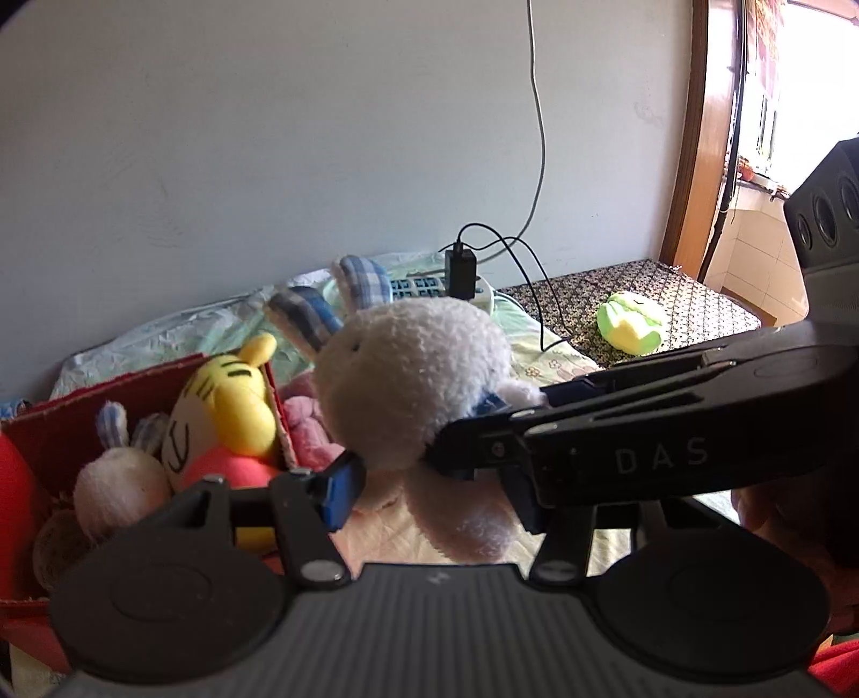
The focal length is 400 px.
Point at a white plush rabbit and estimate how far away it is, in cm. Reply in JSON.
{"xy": [409, 366], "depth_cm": 12.1}
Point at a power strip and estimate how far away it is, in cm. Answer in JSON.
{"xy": [416, 286], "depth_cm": 58.5}
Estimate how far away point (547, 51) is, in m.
0.650
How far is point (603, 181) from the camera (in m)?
0.933
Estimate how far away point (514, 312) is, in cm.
59.9
